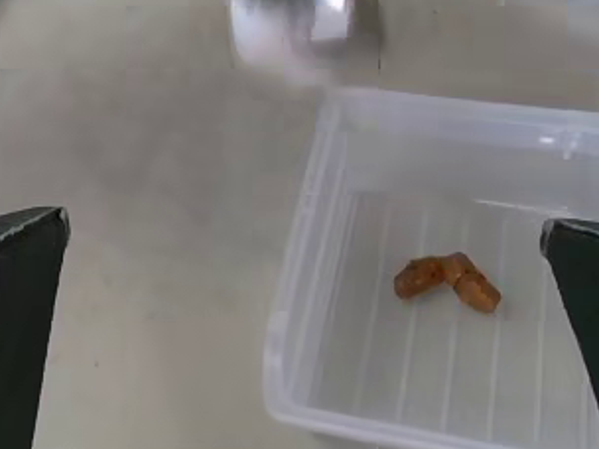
> What's the camera's distance to the box near 469,284? Tell me briefly.
Roughly 26.5 centimetres from the viewpoint.
> How much more remote from the camera is the spot at pixel 198,440 than the spot at pixel 26,341? Answer in a sentence.
The spot at pixel 198,440 sits 16.2 centimetres further back.
> What's the spatial distance between the box near 469,284 and the spot at pixel 310,237? Tell me briefly.
Roughly 5.5 centimetres.
> Has the spot at pixel 485,225 got more than 20 centimetres of space between it and the camera? Yes or no?
yes
> how about the spot at pixel 333,258, is it farther than 15 centimetres from the camera
Yes or no?
yes
> Guess how far the spot at pixel 391,209 is from the lens. Tell me briefly.
28.5 centimetres from the camera.
> please estimate depth for the spot at pixel 353,327
Answer in a sentence.
That's 26.4 centimetres.
> What depth does the camera see the spot at pixel 310,237 at? Answer in a sentence.
The depth is 26.2 centimetres.
